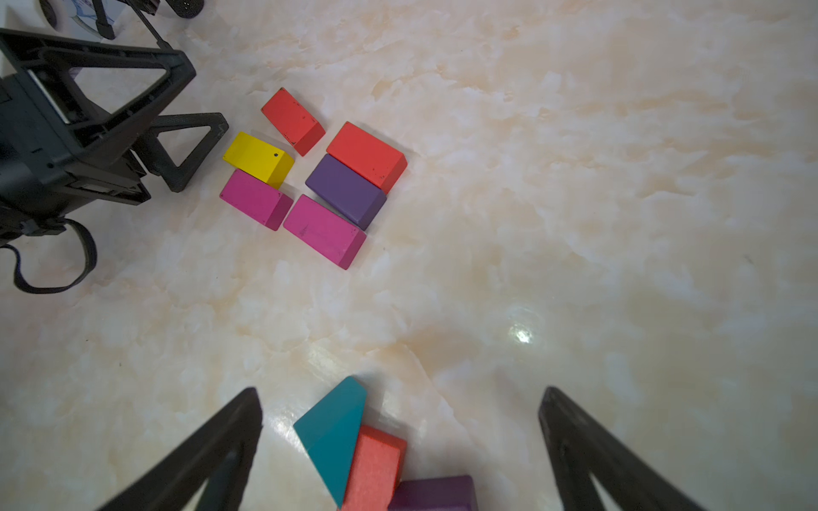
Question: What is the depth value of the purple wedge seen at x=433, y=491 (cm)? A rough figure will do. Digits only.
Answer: 15

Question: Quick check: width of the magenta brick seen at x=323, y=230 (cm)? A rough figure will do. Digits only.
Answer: 3

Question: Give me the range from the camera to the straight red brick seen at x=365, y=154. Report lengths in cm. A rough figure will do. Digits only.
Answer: 22

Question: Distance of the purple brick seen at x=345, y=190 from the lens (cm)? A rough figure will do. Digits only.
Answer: 21

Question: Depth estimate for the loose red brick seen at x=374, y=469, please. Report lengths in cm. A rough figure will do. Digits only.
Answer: 16

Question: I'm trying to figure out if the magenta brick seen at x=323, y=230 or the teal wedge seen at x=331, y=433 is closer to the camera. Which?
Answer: teal wedge

